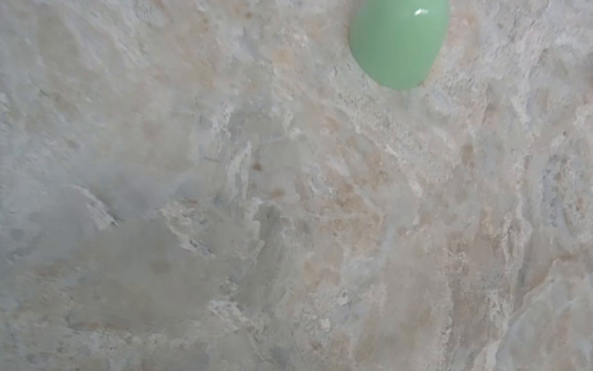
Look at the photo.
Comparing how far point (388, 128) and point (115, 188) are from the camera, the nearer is point (115, 188).
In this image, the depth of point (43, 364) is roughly 20.3 cm.
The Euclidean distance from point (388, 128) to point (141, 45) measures 14.7 cm.
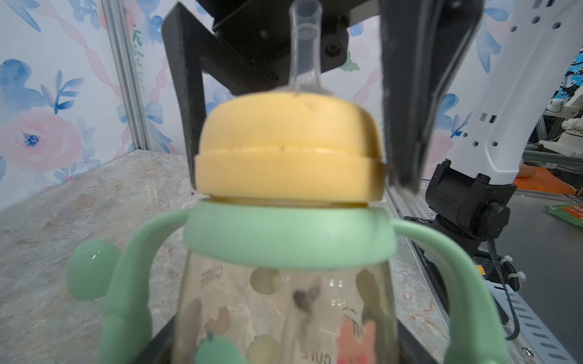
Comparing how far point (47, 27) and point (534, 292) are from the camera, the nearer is point (534, 292).
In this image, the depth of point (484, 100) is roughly 27.3 cm.
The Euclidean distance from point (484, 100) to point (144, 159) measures 70.5 cm.
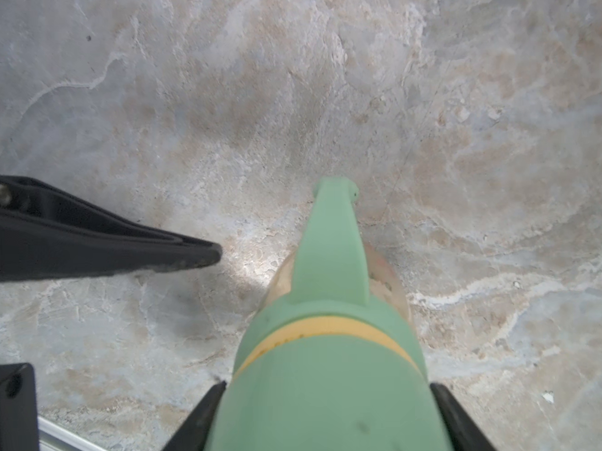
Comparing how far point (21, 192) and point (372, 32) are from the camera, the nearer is point (21, 192).
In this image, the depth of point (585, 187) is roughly 15.3 cm.
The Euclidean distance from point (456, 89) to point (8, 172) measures 25.2 cm.
